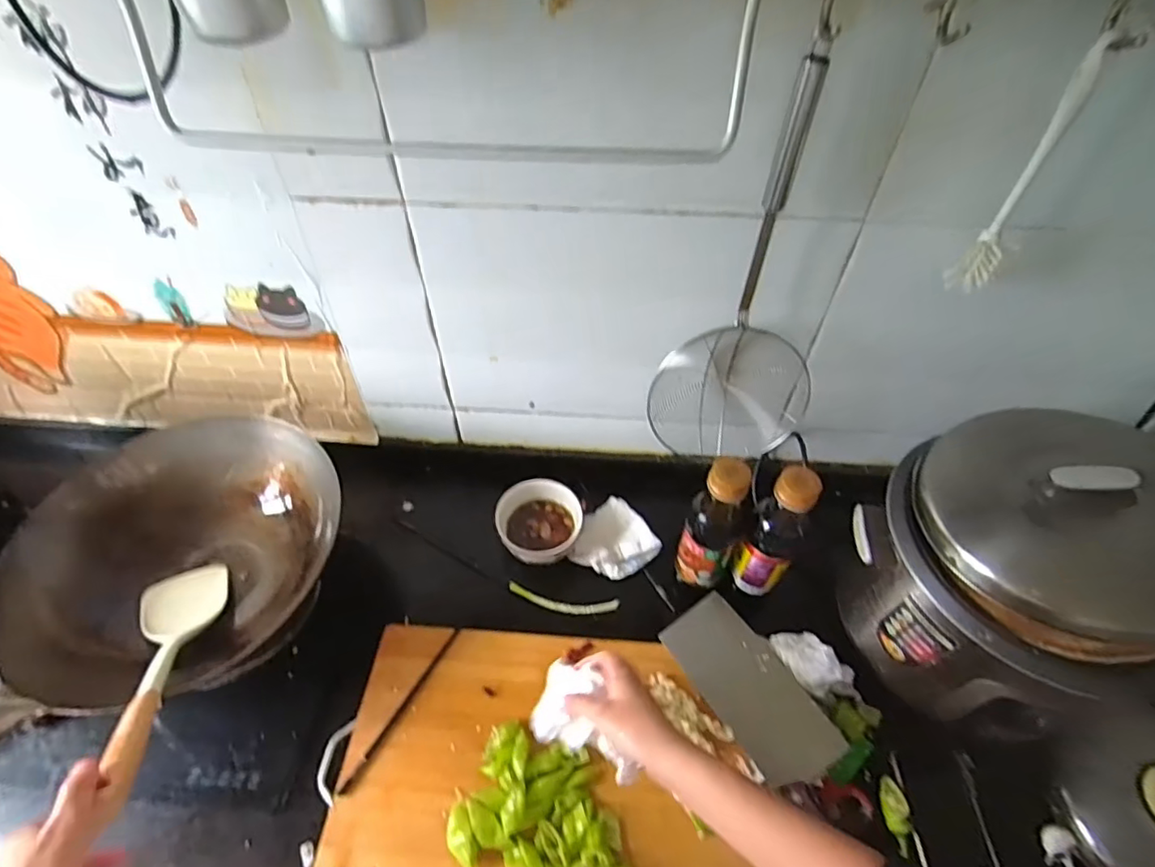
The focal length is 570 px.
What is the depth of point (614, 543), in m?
0.784
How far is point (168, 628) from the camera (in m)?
0.547
